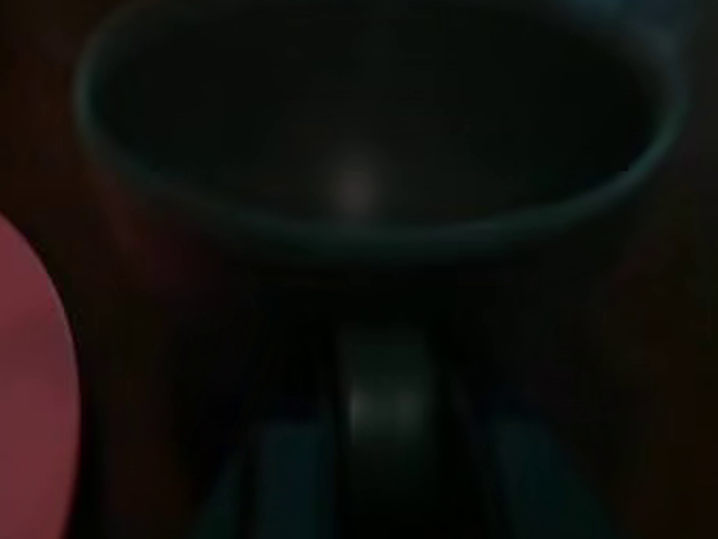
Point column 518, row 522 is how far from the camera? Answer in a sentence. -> From the viewpoint of this photo, point column 518, row 522 is 3.0 inches away.
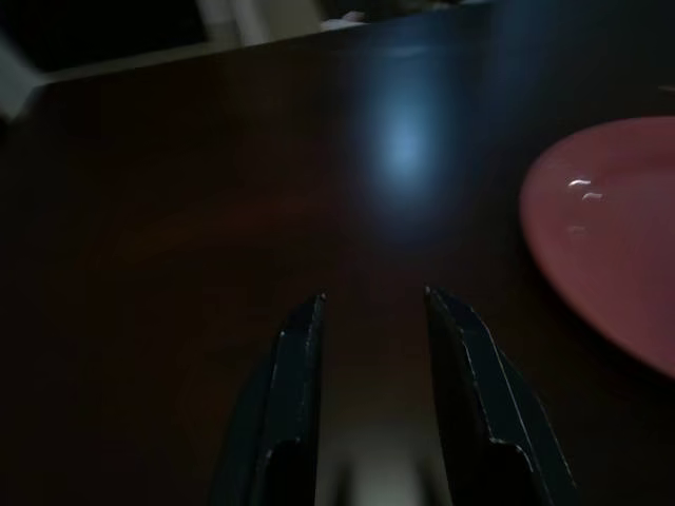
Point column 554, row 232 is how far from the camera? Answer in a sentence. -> From the viewpoint of this photo, point column 554, row 232 is 8.7 inches away.
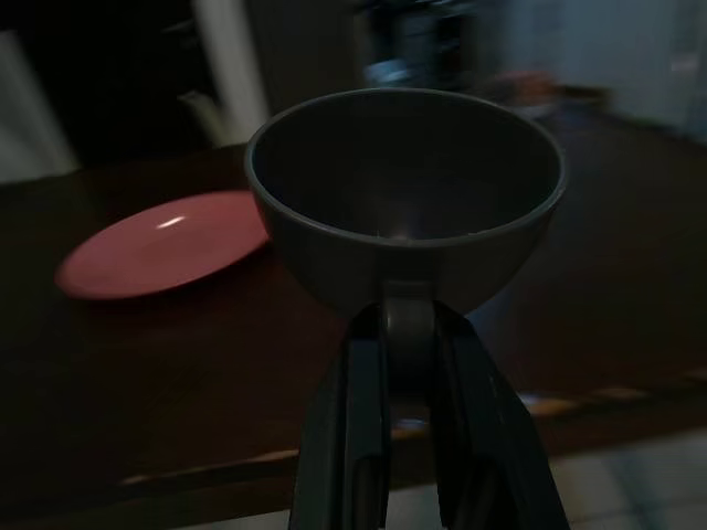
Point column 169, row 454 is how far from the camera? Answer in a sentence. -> From the viewpoint of this photo, point column 169, row 454 is 8.6 inches away.
